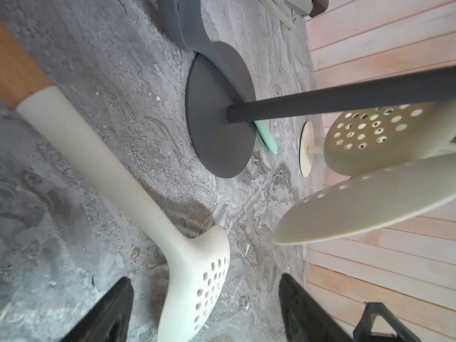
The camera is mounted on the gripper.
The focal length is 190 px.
Input: Do you need to move left to be aligned with the dark grey utensil rack at pixel (219,124)?
Output: No
Input: how much up/down does the arm need to go, in the tool frame, to face the dark grey utensil rack at pixel (219,124) straight on
(in centimeters)
Output: up: 4.1
